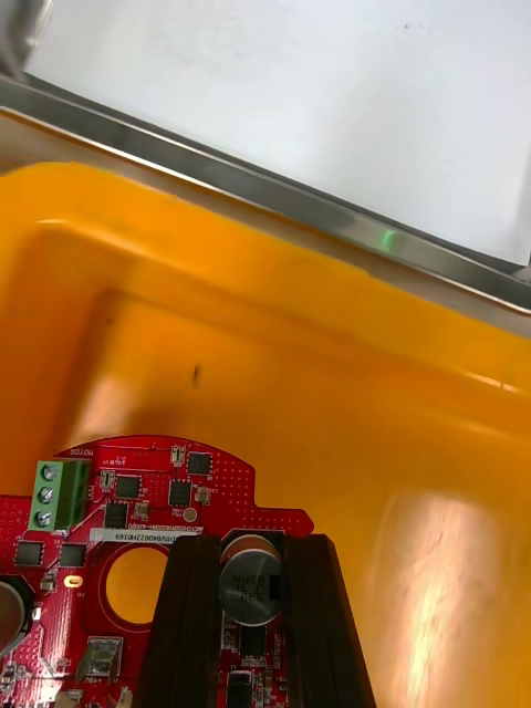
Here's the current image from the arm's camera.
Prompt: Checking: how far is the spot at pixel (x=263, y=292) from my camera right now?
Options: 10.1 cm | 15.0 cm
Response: 10.1 cm

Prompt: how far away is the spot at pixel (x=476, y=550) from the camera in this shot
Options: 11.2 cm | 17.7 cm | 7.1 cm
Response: 17.7 cm

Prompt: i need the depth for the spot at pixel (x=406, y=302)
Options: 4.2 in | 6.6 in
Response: 4.2 in

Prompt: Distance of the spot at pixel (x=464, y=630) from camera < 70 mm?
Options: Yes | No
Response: No

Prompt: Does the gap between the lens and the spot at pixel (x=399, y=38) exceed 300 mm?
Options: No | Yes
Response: No

